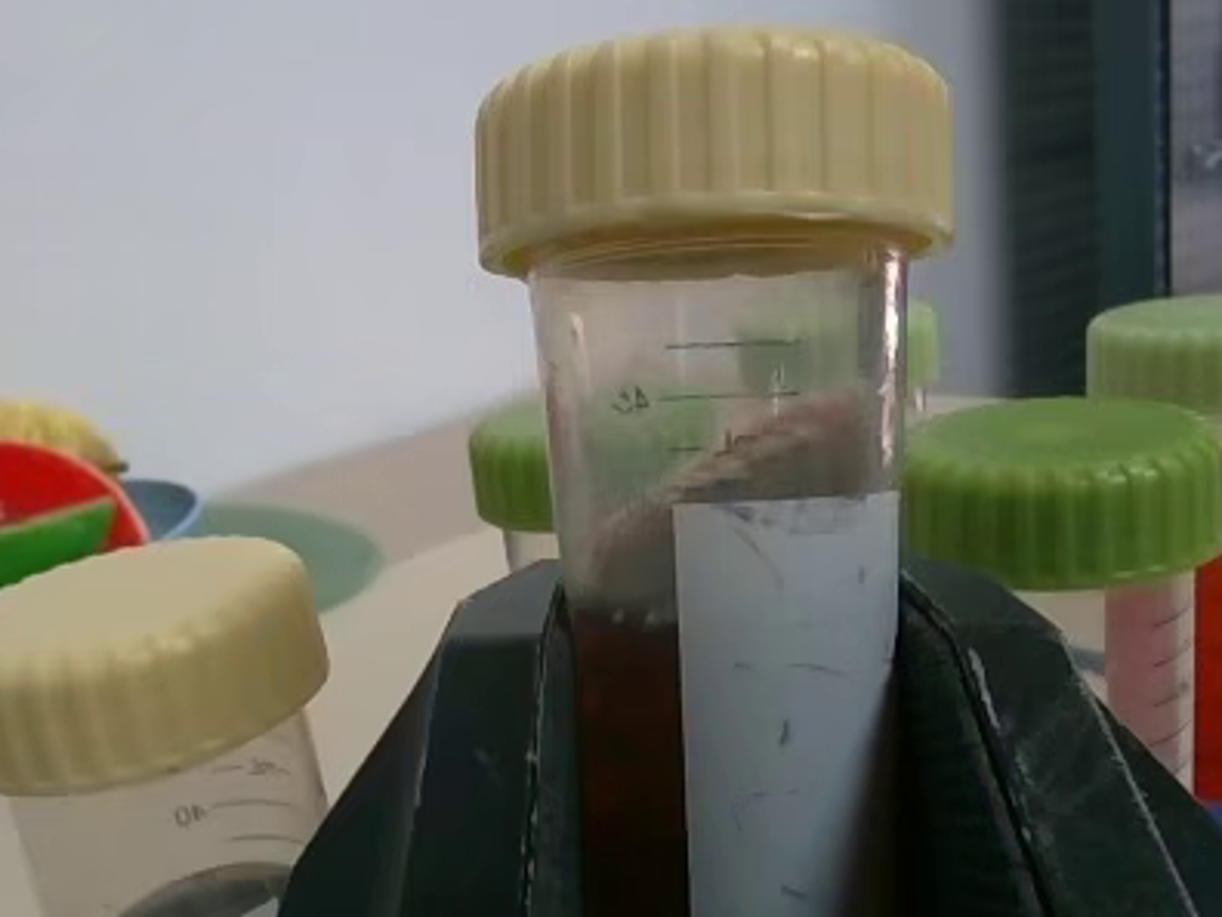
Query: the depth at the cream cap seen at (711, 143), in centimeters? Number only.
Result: 7.2
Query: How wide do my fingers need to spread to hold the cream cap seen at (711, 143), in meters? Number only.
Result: 0.013
